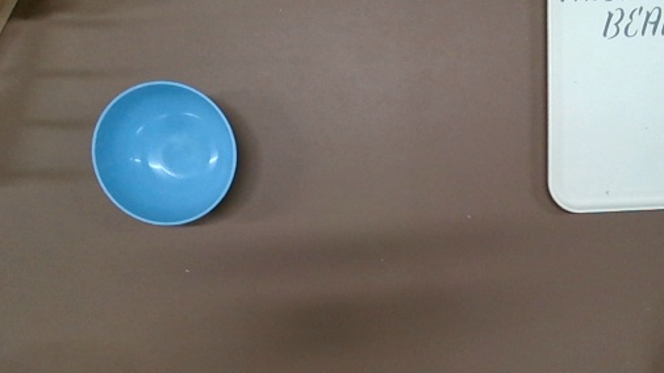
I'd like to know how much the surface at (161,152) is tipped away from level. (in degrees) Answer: 12
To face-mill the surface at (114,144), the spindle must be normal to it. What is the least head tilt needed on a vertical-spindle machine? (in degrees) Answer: 51
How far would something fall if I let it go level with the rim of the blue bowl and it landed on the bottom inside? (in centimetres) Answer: 3.8
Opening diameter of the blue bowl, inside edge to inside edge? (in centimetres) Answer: 12.3
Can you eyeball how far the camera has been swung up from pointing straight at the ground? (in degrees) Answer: 6
